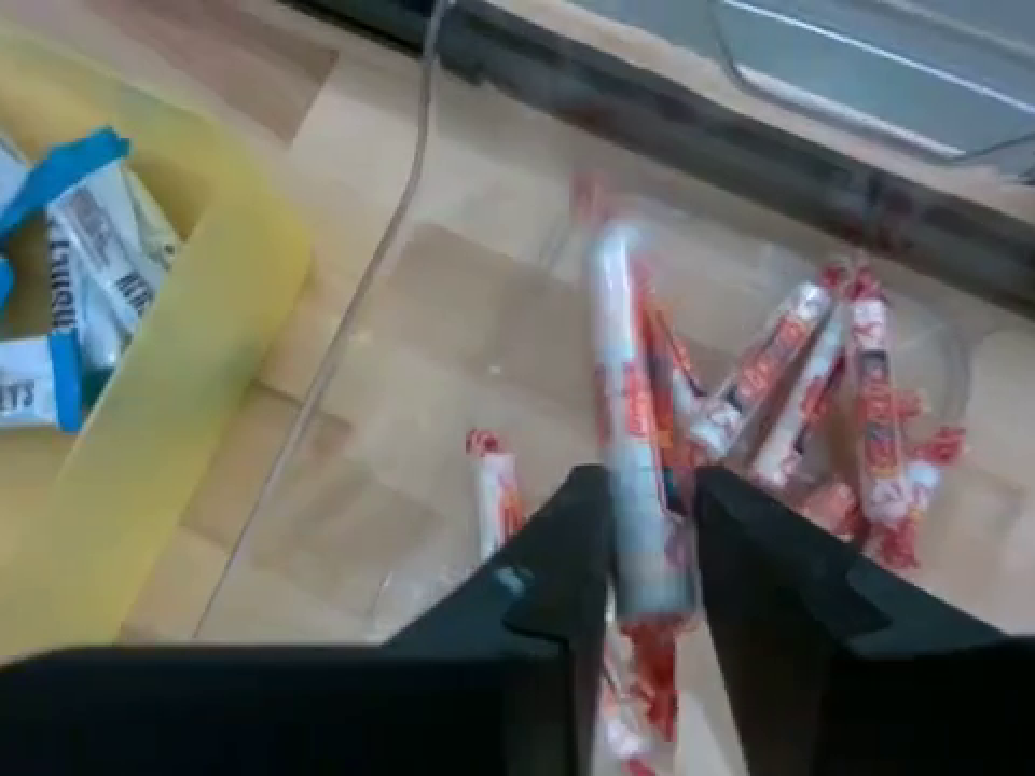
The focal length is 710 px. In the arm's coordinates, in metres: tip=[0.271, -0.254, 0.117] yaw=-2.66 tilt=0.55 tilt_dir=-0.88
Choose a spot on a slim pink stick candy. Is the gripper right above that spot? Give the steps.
Slim pink stick candy: pixel (626, 367)
Spot straight below the gripper: (667, 502)
Error right in the picture ≈ -0.007 m
Error up in the picture ≈ 0.022 m
Picture right, in the arm's axes = (cos(yaw), sin(yaw)) = (cos(-2.66), sin(-2.66)) = (-0.886, -0.463)
Picture up, in the arm's axes = (-sin(yaw), cos(yaw)) = (0.463, -0.886)
Move = error right · picture right + error up · picture up = -0.007 · (-0.886, -0.463) + 0.022 · (0.463, -0.886) = (0.016, -0.016) m
Target = tip + move = (0.271, -0.254) + (0.016, -0.016) = (0.287, -0.270) m
Distance to move = √(0.016² + (-0.016)²) = 0.023 m
Lined up (within 0.02 m)? 0.023 ≥ 0.02, so no
